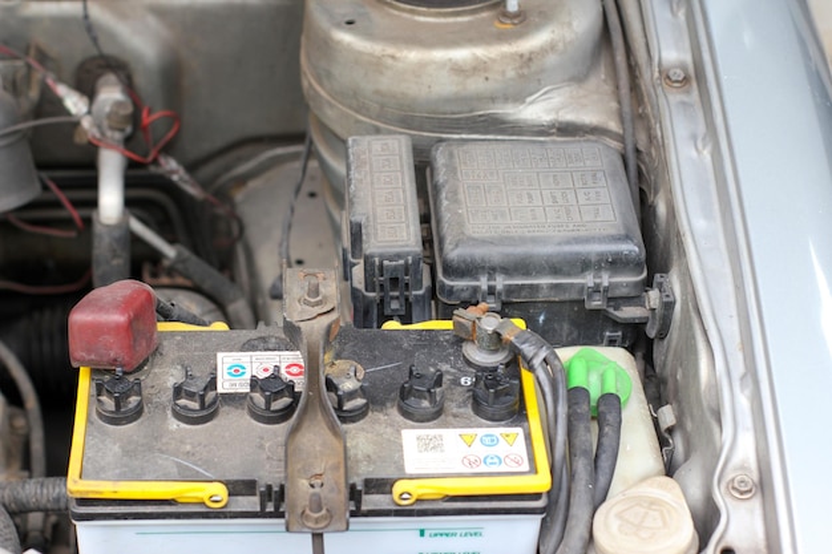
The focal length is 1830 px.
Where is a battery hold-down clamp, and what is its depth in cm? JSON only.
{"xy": [312, 411], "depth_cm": 87.8}
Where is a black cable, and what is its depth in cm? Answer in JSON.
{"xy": [289, 219], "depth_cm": 122.2}
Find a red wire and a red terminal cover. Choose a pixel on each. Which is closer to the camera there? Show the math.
Red wire: at (148, 137), depth ≈ 128.7 cm
Red terminal cover: at (113, 327), depth ≈ 89.1 cm
Depths: 89.1 < 128.7
Closer: red terminal cover
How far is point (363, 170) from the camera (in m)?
1.040
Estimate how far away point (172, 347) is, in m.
0.939
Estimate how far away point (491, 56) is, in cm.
106.2
